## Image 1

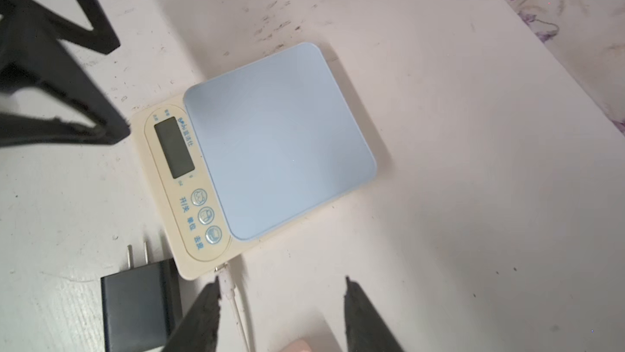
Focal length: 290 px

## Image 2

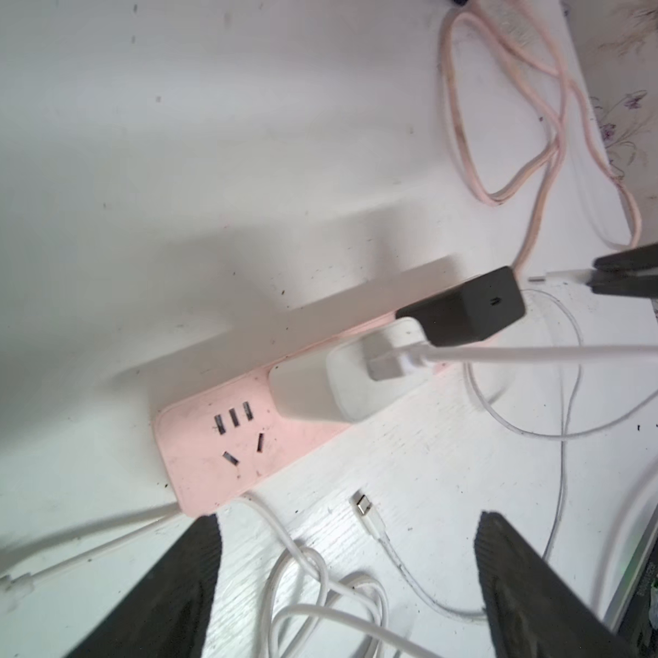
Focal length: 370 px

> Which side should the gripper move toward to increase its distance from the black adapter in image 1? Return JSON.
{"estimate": "right"}
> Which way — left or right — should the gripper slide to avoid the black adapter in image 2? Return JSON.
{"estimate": "left"}
